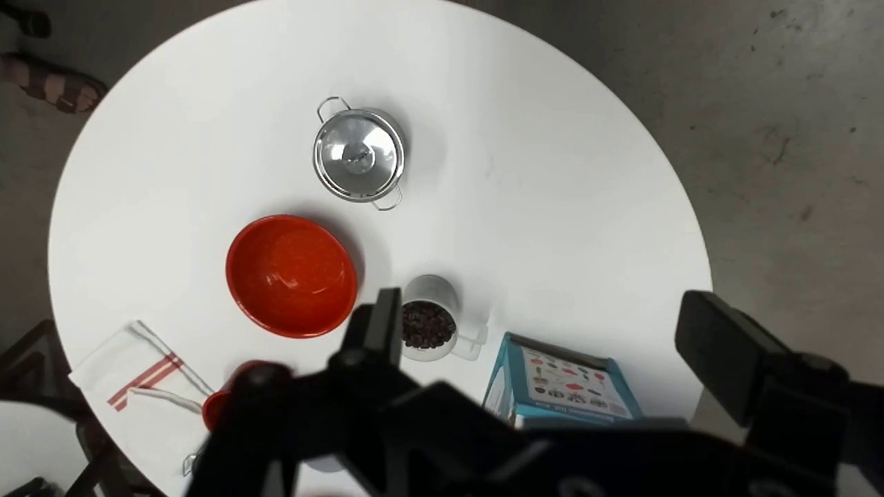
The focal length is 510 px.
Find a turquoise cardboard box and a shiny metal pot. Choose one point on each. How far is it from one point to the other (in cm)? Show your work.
Turquoise cardboard box: at (554, 385), depth ~ 57.9 cm
Shiny metal pot: at (360, 140), depth ~ 53.4 cm
Difference across the image ~ 34.5 cm
Depth difference = 57.9 - 53.4 = 4.5 cm
Distance = sqrt(difference across the image**2 + depth difference**2) = sqrt(34.5**2 + 4.5**2) = 34.8 cm
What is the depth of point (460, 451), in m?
0.083
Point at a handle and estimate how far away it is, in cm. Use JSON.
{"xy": [329, 99], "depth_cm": 58.7}
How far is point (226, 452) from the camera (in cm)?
8.8
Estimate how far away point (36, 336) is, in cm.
169.5
